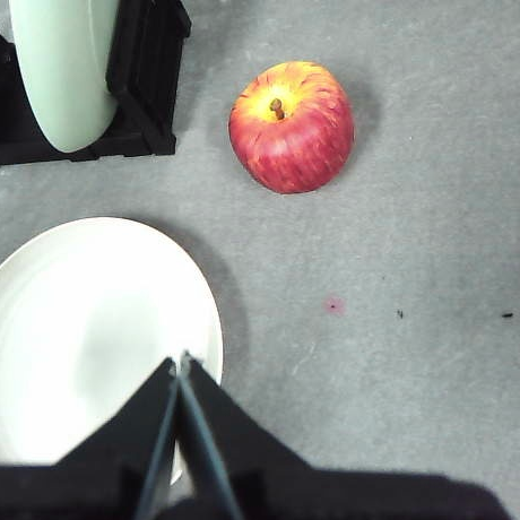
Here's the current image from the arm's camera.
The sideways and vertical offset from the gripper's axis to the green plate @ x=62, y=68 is 6 cm to the left and 7 cm up.
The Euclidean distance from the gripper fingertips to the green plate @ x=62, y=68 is 20 cm.
